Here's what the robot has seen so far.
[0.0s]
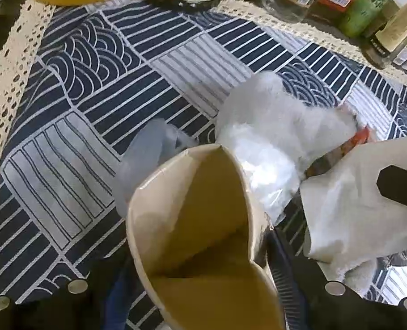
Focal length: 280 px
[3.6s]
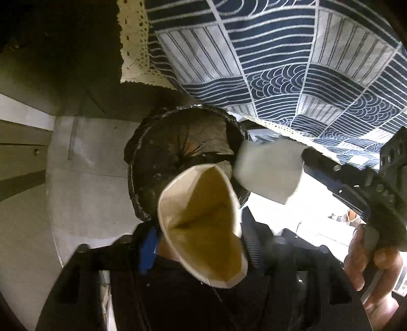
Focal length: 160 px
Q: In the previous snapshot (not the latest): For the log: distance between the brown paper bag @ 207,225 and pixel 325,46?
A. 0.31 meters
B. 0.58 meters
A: A. 0.31 meters
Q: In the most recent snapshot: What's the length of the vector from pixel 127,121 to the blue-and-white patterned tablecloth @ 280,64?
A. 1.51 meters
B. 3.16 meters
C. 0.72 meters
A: C. 0.72 meters
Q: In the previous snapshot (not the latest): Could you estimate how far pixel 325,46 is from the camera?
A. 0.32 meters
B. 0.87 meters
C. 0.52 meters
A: A. 0.32 meters
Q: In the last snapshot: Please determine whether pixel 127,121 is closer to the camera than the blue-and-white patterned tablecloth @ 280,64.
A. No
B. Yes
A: A. No
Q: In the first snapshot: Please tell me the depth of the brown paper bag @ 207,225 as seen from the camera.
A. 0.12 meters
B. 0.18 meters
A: A. 0.12 meters
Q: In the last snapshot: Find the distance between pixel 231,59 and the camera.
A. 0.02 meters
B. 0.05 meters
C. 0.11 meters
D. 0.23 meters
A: C. 0.11 meters
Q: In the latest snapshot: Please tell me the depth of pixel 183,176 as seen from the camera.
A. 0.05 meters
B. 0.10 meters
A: B. 0.10 meters
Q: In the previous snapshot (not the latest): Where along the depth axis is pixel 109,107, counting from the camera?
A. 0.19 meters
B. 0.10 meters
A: A. 0.19 meters
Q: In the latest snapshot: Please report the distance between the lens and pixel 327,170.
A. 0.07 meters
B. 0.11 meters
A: B. 0.11 meters
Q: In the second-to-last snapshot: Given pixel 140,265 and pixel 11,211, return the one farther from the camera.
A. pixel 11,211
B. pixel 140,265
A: A. pixel 11,211
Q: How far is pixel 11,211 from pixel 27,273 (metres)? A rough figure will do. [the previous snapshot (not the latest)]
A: 0.04 meters.
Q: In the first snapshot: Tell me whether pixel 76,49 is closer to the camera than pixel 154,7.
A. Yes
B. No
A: A. Yes
